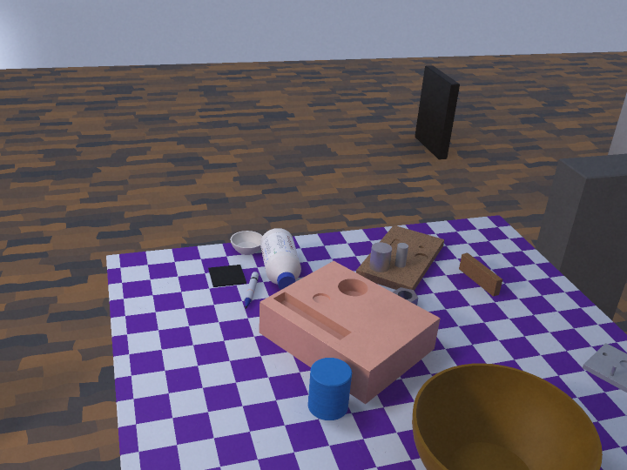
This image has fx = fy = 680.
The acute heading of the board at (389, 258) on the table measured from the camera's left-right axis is 64°.
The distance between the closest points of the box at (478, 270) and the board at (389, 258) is 4.9 cm.
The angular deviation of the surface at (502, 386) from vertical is 19°.
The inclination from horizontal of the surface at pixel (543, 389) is 84°.
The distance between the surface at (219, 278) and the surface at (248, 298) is 8.8 cm.
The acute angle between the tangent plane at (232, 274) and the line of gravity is 90°.
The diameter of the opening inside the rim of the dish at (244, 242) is 5.8 cm.
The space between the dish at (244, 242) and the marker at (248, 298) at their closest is 6.2 cm.
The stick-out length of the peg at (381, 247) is 4.0 cm.
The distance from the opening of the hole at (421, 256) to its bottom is 0.4 cm.
